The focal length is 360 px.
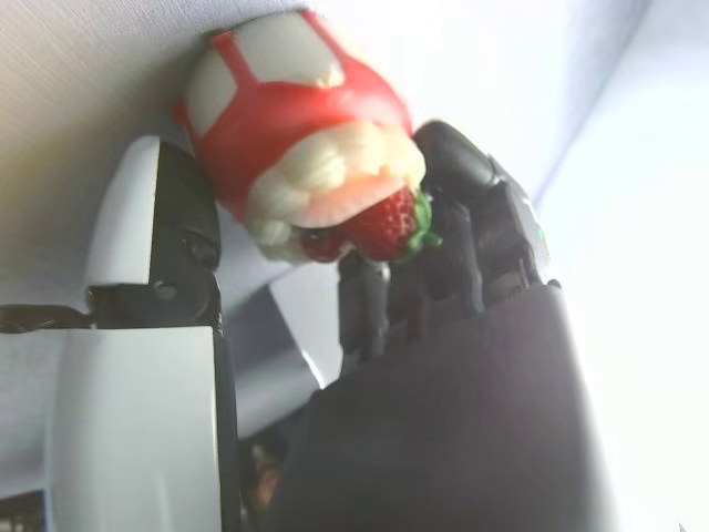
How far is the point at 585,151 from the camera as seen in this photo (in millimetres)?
290

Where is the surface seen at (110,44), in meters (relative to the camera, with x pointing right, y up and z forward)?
(-0.064, 0.057, 0.085)

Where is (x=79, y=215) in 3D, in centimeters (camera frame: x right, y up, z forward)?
(-10.0, 2.2, 12.0)

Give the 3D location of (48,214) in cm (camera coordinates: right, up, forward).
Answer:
(-10.5, 2.2, 11.3)

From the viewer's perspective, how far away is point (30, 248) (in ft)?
0.395

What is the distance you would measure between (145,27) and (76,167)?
0.156 ft

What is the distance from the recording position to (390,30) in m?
0.126

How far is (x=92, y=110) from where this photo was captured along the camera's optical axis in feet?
0.313

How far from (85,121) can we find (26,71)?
1.7 centimetres

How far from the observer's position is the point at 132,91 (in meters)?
0.097

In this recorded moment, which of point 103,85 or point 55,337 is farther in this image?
point 55,337

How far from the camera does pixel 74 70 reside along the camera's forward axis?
8.5 cm

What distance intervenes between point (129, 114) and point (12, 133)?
2.7cm

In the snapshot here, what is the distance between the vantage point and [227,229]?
0.543 feet

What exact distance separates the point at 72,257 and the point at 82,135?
2.19 inches

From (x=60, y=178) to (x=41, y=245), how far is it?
32mm

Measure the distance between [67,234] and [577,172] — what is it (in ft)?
1.124

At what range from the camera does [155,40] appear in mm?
89

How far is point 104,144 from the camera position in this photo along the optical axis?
0.344ft
